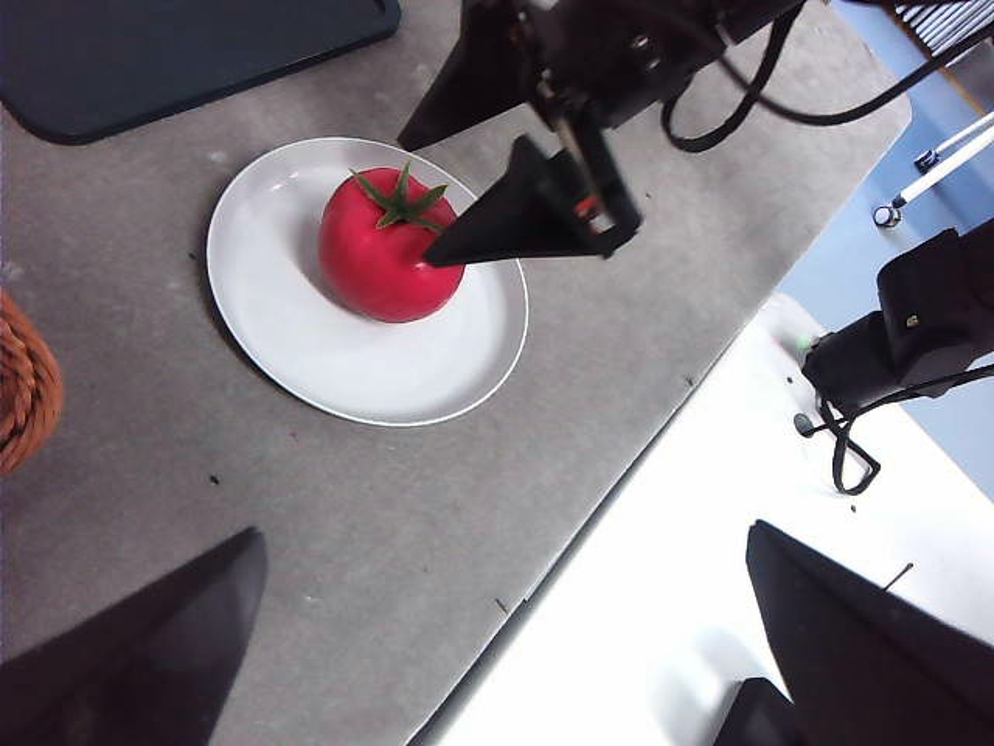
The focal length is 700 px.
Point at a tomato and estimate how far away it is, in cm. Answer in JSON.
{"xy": [381, 221], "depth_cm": 35.7}
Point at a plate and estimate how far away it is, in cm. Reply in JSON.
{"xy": [370, 372], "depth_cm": 39.6}
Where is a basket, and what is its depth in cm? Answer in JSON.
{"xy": [33, 392], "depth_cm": 26.3}
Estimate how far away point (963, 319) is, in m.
0.447
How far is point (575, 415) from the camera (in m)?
0.451
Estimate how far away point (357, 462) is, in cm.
37.5
